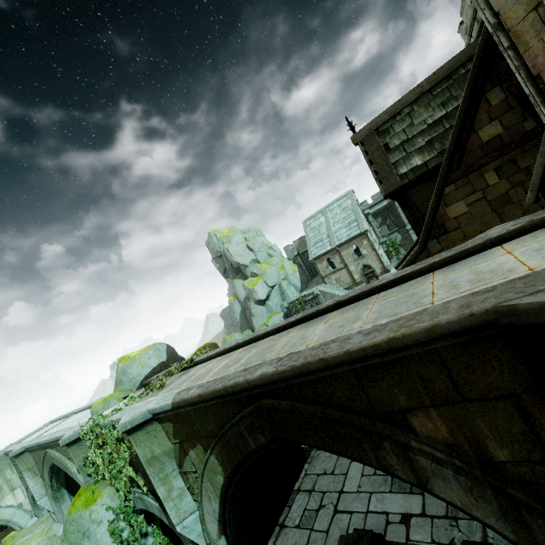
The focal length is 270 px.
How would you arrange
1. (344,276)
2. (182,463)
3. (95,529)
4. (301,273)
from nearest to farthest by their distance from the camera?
1. (182,463)
2. (95,529)
3. (344,276)
4. (301,273)

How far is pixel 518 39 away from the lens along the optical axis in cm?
491

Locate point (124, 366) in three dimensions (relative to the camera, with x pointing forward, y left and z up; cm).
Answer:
(1430, 776, -494)

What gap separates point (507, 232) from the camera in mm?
5398

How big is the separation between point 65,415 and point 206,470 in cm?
2103

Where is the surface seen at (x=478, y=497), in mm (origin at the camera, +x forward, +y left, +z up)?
(3449, -2603, -2851)

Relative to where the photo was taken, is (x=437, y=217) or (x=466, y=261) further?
(x=437, y=217)

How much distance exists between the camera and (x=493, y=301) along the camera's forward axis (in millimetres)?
2973

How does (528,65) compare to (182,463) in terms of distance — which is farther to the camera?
(182,463)

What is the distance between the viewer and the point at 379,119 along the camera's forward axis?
11.4 metres

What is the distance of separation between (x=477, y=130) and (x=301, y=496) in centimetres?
1284

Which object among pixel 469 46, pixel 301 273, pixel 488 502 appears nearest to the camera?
pixel 488 502

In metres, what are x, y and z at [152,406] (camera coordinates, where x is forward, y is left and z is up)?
(7.02, 3.08, -3.45)

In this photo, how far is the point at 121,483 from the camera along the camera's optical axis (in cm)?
896

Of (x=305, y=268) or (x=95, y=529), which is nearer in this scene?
(x=95, y=529)

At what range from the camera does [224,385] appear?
5.41 m

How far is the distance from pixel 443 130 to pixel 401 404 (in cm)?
1016

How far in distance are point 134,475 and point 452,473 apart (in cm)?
894

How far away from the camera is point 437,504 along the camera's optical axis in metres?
6.34

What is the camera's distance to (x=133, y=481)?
9039mm

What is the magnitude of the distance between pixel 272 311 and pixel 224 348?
31.8 metres

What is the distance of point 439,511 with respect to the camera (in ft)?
20.2

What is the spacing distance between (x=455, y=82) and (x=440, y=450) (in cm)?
1200
